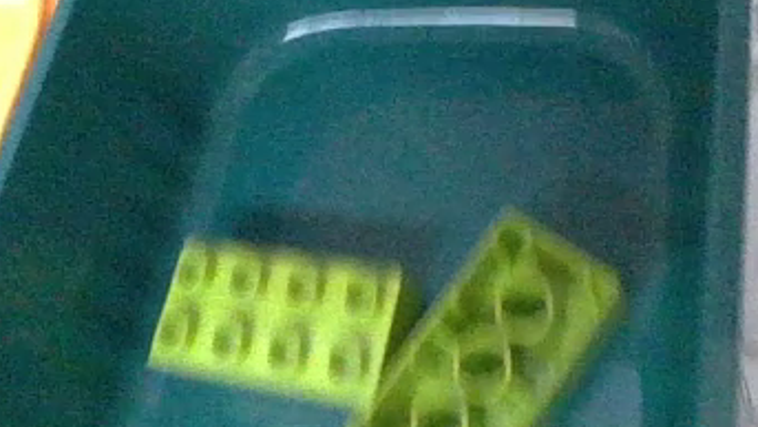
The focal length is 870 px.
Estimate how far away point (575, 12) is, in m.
0.23
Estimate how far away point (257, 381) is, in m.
0.23
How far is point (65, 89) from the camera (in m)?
0.22
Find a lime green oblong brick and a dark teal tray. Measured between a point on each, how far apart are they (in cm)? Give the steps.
Lime green oblong brick: at (471, 386), depth: about 19.2 cm
Dark teal tray: at (343, 45), depth: about 26.0 cm
Gap across the image: about 9.2 cm
Depth gap = 26.0 - 19.2 = 6.8 cm
Total distance = sqrt(gap across the image^2 + depth gap^2) = sqrt(9.2^2 + 6.8^2) = 11.4 cm
